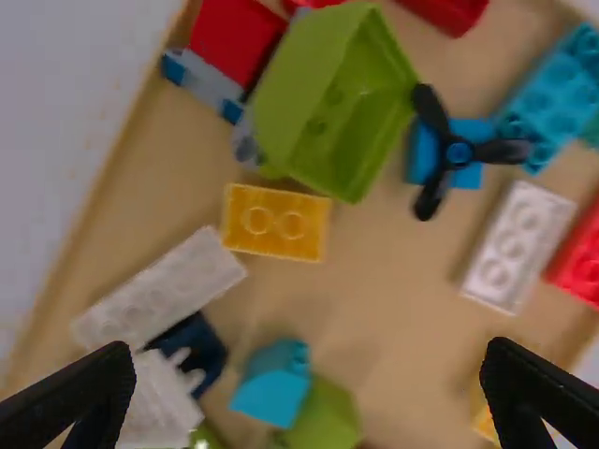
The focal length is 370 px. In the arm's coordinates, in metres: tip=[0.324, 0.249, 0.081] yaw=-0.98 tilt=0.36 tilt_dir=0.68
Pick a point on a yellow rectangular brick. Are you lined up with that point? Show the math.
Yellow rectangular brick: pixel (276, 223)
Going straight down, the gripper lands at: (315, 271)
Offset right in the picture ≈ -0.019 m
Offset up in the picture ≈ 0.029 m
Picture right, in the arm's axes = (cos(yaw), sin(yaw)) = (cos(-0.98), sin(-0.98)) = (0.557, -0.830)
Picture up, in the arm's axes = (-sin(yaw), cos(yaw)) = (0.830, 0.557)
Move = offset right × picture right + offset up × picture up = -0.019 × (0.557, -0.830) + 0.029 × (0.830, 0.557) = (0.013, 0.032) m
Goal = tip + move = (0.324, 0.249) + (0.013, 0.032) = (0.337, 0.281) m
Distance to move = √(0.013² + 0.032²) = 0.035 m
Lined up (within 0.02 m)? 0.035 ≥ 0.02, so no
